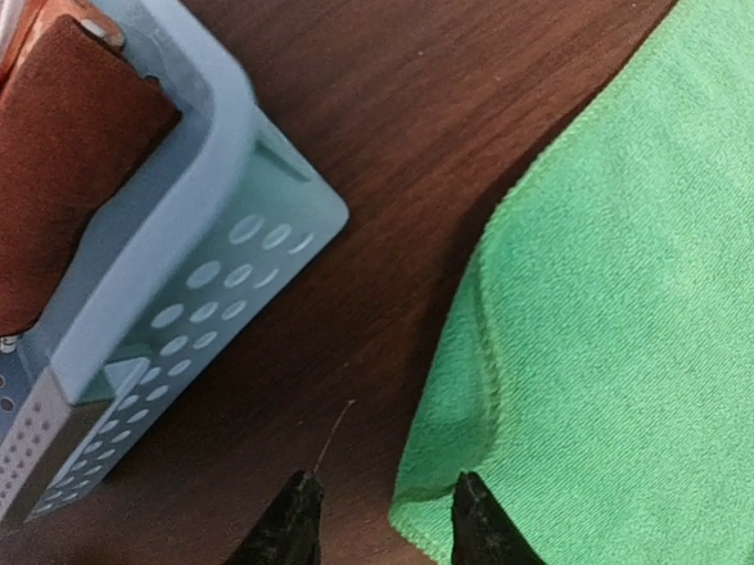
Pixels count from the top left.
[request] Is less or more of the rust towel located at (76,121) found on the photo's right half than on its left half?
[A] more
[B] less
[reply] [B] less
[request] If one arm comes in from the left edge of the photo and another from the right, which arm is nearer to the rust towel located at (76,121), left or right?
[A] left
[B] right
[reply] [A] left
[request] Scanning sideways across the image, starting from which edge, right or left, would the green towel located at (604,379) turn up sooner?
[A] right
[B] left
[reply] [A] right
